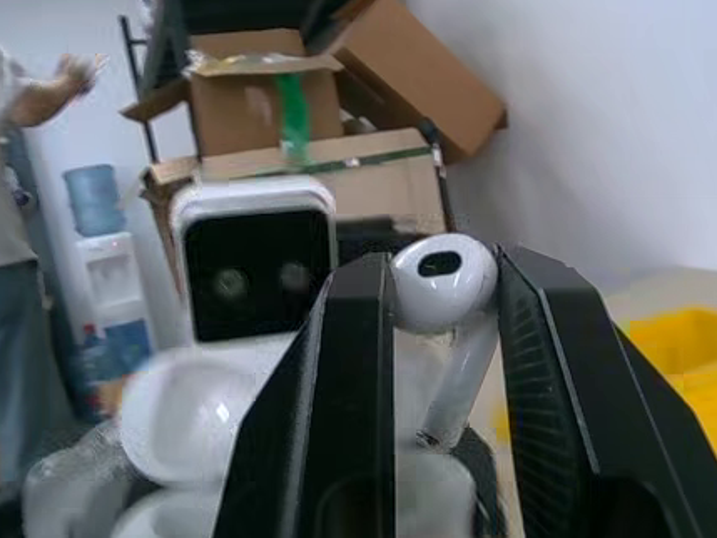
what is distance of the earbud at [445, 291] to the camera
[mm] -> 97 mm
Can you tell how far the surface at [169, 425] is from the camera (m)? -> 0.107 m
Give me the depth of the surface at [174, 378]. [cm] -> 11.1 cm
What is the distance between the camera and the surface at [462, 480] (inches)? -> 4.0 in
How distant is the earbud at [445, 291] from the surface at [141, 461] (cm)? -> 5.4 cm
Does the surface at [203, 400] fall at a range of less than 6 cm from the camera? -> nope
